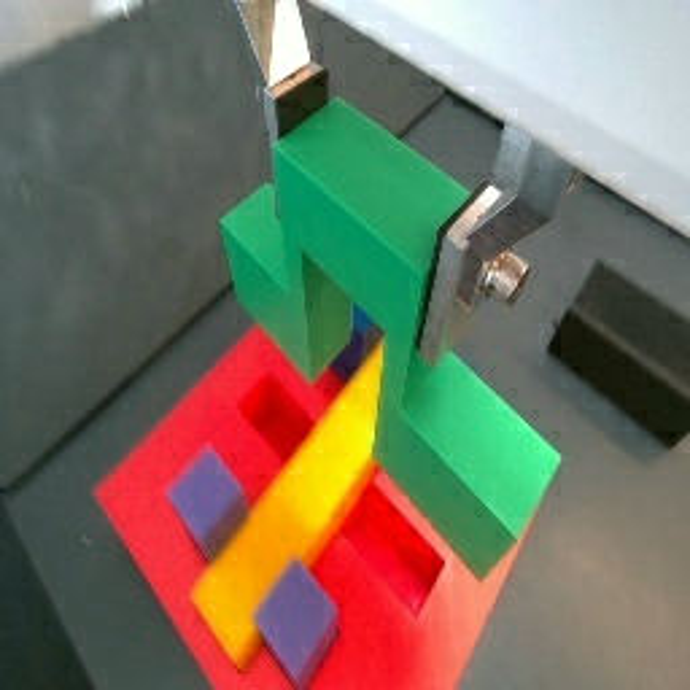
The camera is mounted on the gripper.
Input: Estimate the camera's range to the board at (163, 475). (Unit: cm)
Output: 29.0 cm
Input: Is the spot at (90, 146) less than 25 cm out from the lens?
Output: no
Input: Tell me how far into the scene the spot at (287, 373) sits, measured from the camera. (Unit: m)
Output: 0.331 m
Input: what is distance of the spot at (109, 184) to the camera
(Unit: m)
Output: 0.370 m
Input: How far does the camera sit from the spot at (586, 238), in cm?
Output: 49.0 cm
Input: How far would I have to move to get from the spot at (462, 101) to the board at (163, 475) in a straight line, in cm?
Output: 56.6 cm
